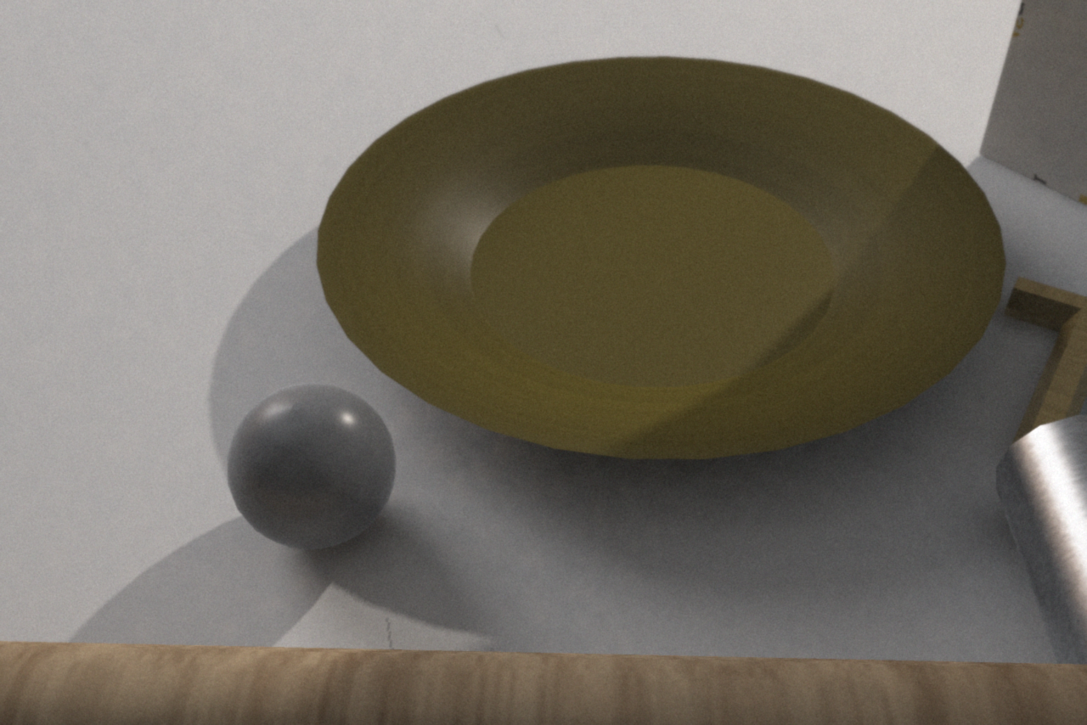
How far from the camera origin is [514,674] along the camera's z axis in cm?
15.1

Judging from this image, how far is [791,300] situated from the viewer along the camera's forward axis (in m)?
0.24

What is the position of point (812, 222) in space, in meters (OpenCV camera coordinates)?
(0.067, -0.035, 0.263)

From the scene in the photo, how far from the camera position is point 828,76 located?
32.7 centimetres

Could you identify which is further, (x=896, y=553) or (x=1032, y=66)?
(x=1032, y=66)

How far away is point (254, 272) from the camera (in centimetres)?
26.4

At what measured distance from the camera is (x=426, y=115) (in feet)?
0.92

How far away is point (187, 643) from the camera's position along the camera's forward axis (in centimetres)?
18.5

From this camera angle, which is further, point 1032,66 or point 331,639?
point 1032,66

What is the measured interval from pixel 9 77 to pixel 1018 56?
0.999 feet

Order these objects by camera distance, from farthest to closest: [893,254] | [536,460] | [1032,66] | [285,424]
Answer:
[1032,66]
[893,254]
[536,460]
[285,424]

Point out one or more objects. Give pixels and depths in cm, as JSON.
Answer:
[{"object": "plate", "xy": [661, 257], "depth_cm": 25.6}]

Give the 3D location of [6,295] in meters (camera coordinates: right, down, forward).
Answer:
(-0.132, -0.016, 0.260)

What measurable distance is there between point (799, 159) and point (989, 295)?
0.242 feet

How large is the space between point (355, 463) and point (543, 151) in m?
0.13

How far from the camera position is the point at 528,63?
34.0 cm

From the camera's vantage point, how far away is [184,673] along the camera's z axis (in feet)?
0.50

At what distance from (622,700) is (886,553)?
0.07m
